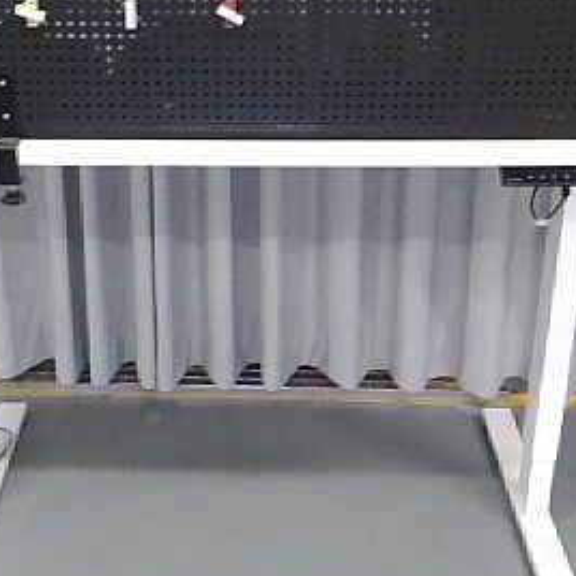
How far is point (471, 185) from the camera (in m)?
2.19
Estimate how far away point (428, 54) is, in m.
1.38
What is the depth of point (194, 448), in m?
2.25
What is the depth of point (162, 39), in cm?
137.5
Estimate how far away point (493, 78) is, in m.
1.40
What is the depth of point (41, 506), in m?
2.08
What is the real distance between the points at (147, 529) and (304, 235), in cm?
71.1
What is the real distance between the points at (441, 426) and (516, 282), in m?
0.35
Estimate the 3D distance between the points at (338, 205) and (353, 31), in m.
0.84
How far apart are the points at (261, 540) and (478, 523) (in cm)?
41.3
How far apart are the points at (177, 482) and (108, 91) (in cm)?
97.9
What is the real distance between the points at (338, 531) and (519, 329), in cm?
68.3
